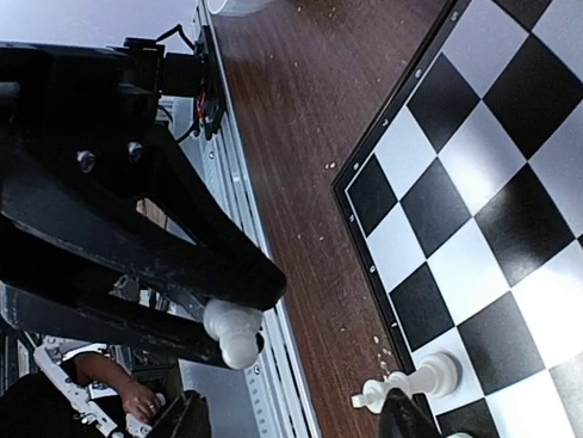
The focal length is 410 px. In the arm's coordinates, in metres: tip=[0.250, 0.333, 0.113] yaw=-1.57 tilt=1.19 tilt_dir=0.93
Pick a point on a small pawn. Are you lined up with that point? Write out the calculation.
Small pawn: at (436, 377)
Going straight down, the gripper lands at: (494, 354)
Gap right in the image ≈ -0.022 m
Gap up in the image ≈ -0.010 m
Image right, in the arm's axes = (cos(yaw), sin(yaw)) = (cos(-1.57), sin(-1.57)) = (0.001, -1.000)
Image up, in the arm's axes = (-sin(yaw), cos(yaw)) = (1.000, 0.001)
Move = gap right · image right + gap up · image up = -0.022 · (0.001, -1.000) + (-0.010) · (1.000, 0.001) = (-0.010, 0.022) m
Target = tip + move = (0.250, 0.333) + (-0.010, 0.022) = (0.240, 0.355) m
Distance to move = √((-0.010)² + 0.022²) = 0.024 m
Lined up (within 0.02 m)? 0.024 ≥ 0.02, so no
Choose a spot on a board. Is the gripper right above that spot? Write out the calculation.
Board: at (497, 195)
Going straight down, the gripper lands at: (494, 354)
Gap right in the image ≈ 0.006 m
Gap up in the image ≈ 0.059 m
Image right, in the arm's axes = (cos(yaw), sin(yaw)) = (cos(-1.57), sin(-1.57)) = (0.001, -1.000)
Image up, in the arm's axes = (-sin(yaw), cos(yaw)) = (1.000, 0.001)
Move = gap right · image right + gap up · image up = 0.006 · (0.001, -1.000) + 0.059 · (1.000, 0.001) = (0.059, -0.006) m
Target = tip + move = (0.250, 0.333) + (0.059, -0.006) = (0.309, 0.327) m
Distance to move = √(0.059² + (-0.006)²) = 0.059 m
Lined up (within 0.02 m)? 0.059 ≥ 0.02, so no
